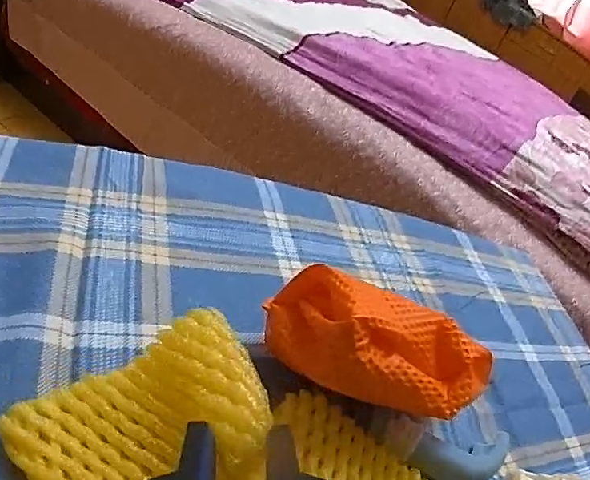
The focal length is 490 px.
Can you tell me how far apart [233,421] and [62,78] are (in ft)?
4.078

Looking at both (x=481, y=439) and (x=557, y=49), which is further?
(x=557, y=49)

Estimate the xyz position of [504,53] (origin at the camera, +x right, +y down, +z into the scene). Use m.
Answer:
(1.286, -1.167, 2.671)

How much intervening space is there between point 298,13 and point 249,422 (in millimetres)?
1083

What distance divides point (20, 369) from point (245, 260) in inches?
4.65

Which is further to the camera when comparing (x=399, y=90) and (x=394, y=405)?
(x=399, y=90)

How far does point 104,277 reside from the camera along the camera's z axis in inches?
7.56

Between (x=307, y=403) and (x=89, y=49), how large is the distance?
1112mm

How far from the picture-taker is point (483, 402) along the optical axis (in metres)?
0.223

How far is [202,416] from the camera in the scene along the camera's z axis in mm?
128

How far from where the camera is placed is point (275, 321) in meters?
0.171

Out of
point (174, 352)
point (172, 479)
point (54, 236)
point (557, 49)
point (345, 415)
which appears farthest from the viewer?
point (557, 49)

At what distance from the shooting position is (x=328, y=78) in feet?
2.675

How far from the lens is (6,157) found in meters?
0.227

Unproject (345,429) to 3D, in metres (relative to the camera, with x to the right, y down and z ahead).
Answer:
(0.018, 0.065, 0.162)

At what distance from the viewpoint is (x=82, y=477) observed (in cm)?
11.5

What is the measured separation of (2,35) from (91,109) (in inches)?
21.65

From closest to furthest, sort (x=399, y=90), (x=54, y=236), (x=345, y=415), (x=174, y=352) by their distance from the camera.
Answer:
1. (x=174, y=352)
2. (x=345, y=415)
3. (x=54, y=236)
4. (x=399, y=90)

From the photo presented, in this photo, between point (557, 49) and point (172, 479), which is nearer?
point (172, 479)

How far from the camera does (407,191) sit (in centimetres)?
71.0

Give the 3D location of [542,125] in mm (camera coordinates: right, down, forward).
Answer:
(630, -307, 1122)

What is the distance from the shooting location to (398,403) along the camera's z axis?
0.489 feet

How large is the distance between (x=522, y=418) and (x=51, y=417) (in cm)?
22.0
